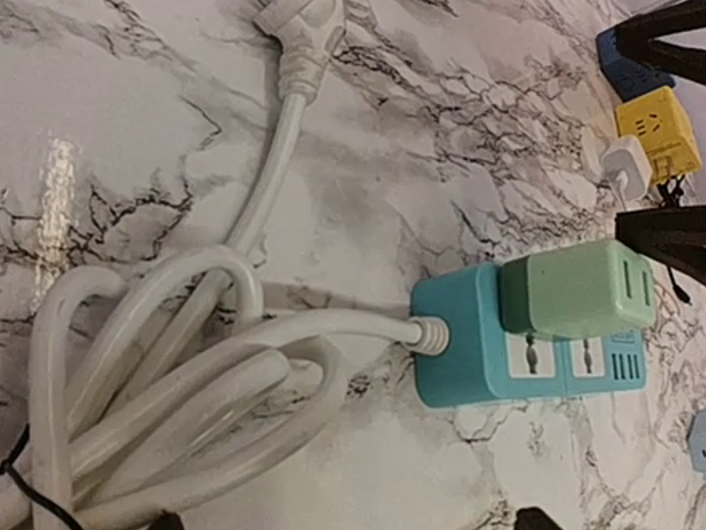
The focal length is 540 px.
I'm wondering how far the surface at column 63, row 364 is from the surface at column 660, row 74. (in centimetres) Digits only.
53.4
Tell me the distance from the viewpoint to the surface at column 293, row 279. (in centimetres) Digits only.
16.9
How much more depth does the surface at column 165, row 204 have than the surface at column 58, row 434? (in centimetres) Digits only.
6.2
Range to the surface at column 660, row 74? (in centimetres) Digits only.
44.0
Estimate how far from the lens the surface at column 79, row 351 is. (in centimetres) Digits only.
11.9
The surface at column 420, row 445 is less than 40 centimetres from camera, true?
yes
If I'm looking through this camera, how far away is the surface at column 63, row 364? (in centimetres) Digits only.
9.0
